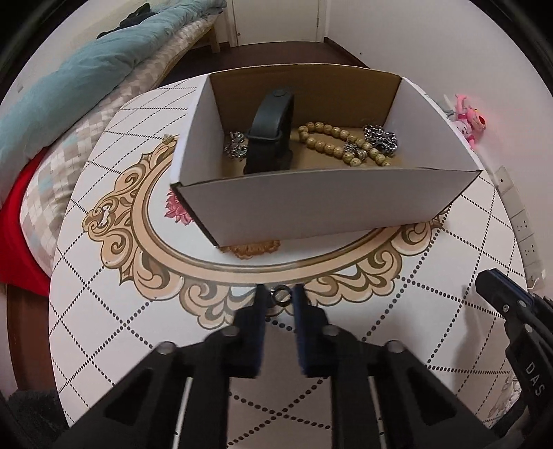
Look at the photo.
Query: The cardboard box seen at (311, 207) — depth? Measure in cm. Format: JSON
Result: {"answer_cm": 10.7}
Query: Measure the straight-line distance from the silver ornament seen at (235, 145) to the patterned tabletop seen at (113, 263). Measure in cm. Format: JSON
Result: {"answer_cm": 14.7}
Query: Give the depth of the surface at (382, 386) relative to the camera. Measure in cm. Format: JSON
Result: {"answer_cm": 5.7}
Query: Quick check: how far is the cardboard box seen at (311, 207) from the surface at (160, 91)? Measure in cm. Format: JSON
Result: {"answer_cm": 33.6}
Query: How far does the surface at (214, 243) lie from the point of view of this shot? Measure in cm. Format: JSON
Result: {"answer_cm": 13.4}
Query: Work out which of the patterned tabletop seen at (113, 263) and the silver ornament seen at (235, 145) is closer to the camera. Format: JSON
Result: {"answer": "patterned tabletop"}
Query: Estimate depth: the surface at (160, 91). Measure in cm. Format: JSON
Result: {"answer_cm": 24.9}
